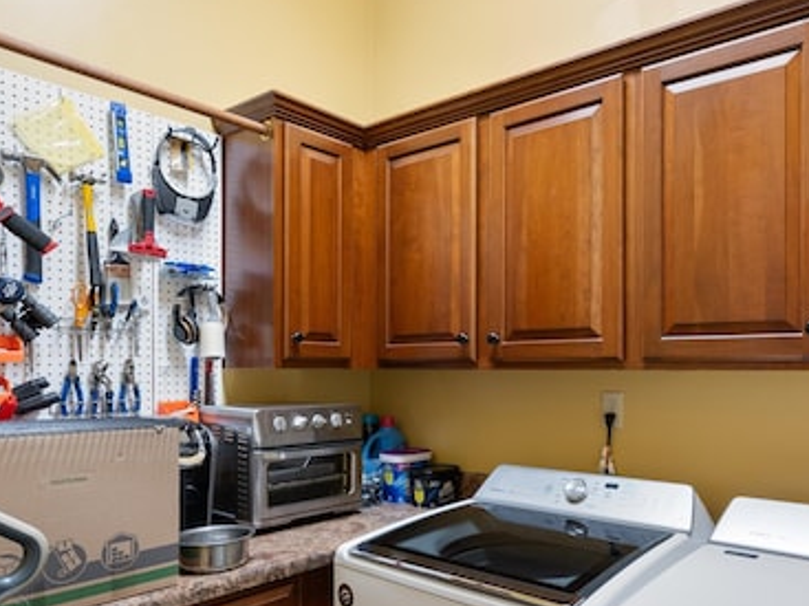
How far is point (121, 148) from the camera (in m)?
1.85
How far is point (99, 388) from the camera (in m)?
1.81
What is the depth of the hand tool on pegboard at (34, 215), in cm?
167.6
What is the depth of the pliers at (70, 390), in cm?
175.3
